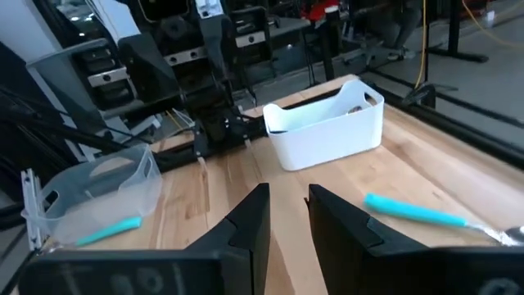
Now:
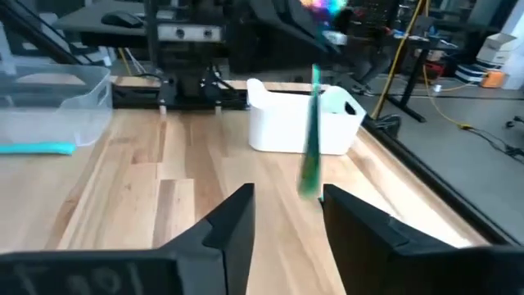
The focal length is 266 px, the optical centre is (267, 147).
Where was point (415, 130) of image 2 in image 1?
[477, 74]
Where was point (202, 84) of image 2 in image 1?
[227, 125]
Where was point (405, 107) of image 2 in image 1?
[456, 53]
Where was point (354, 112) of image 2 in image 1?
[375, 101]
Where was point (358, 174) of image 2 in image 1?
[398, 164]
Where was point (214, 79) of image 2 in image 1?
[237, 115]
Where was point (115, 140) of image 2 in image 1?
[169, 202]
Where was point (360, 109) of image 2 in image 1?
[379, 97]
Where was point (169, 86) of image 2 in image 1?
[201, 136]
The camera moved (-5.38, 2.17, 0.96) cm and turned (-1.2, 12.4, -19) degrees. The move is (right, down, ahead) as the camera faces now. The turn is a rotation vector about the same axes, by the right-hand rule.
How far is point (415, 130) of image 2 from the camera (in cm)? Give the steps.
In image 1: (477, 74)
Lens distortion: small
Without the rotation = (477, 74) rotated by (1.2, -12.4, 19) degrees = (408, 133)
Parallax in x = 408 - 415 = -7 px, too small to triangulate
Estimated depth ≈ 263.1 cm
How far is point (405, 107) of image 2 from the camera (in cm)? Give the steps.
In image 1: (456, 53)
Lens distortion: small
Without the rotation = (456, 53) rotated by (1.2, -12.4, 19) degrees = (399, 109)
Parallax in x = 399 - 405 = -6 px, too small to triangulate
Estimated depth ≈ 305.1 cm
